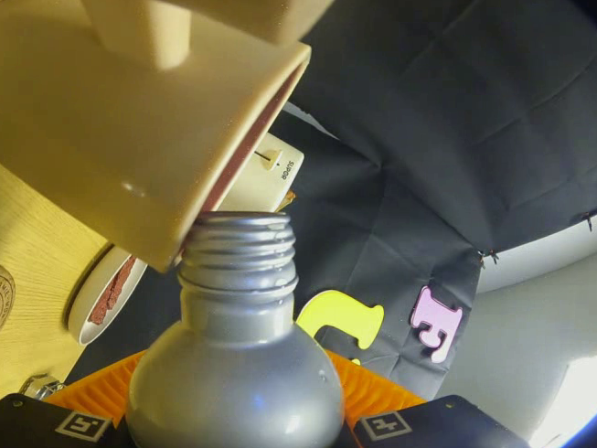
How far from the camera would you say pixel (106,384) is? Reply in plain English.
Answer: Approximately 7.6 centimeters.
In three-dimensional space, how far apart are pixel (149,78) and pixel (409,327)? Reply in plain English.
Answer: ~114.7 centimeters
Give me the range from the camera to pixel (256,290). Reply in plain English.
Answer: It's 7.3 centimeters away.
Which is the more distant of pixel (409,327) and pixel (149,78)? Reply in plain English.
Answer: My answer is pixel (409,327).
I want to know how far pixel (338,80) is from pixel (461,253). Reply in plain English.
Answer: Best guess: 103.7 centimeters.
